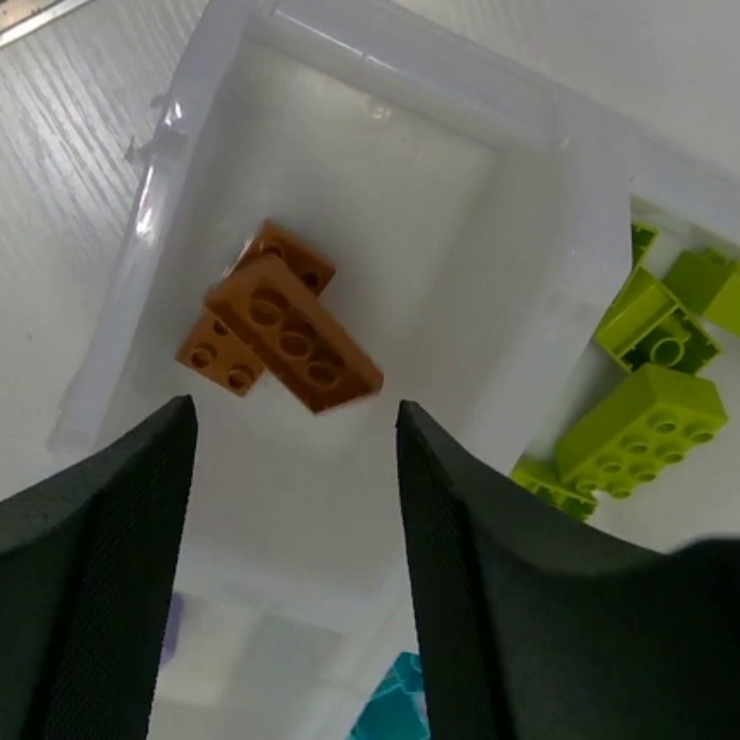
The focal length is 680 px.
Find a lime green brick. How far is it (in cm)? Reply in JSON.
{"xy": [665, 412], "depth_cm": 24.6}
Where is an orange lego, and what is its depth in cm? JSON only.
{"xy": [264, 302], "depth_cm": 23.5}
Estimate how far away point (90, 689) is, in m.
0.081
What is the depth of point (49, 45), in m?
0.225
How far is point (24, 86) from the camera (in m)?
0.230
